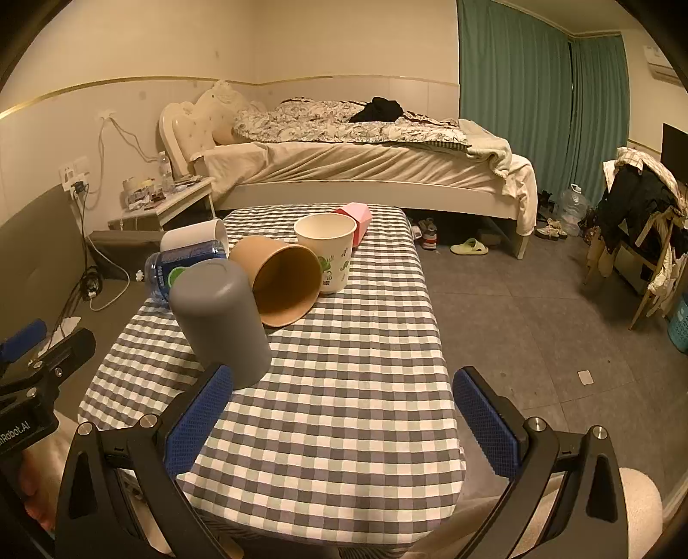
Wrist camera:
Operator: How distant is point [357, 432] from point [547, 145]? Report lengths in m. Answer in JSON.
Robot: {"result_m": 3.53}
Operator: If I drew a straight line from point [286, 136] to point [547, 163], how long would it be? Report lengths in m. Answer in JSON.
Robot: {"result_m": 2.97}
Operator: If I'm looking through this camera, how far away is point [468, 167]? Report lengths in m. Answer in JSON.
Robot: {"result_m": 1.13}
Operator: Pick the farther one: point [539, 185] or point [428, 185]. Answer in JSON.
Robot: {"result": "point [539, 185]"}
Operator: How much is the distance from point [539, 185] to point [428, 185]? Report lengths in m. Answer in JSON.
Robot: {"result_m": 2.40}
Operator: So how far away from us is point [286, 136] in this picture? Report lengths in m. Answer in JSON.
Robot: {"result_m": 1.29}
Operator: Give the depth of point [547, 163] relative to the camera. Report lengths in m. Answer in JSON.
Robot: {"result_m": 2.21}
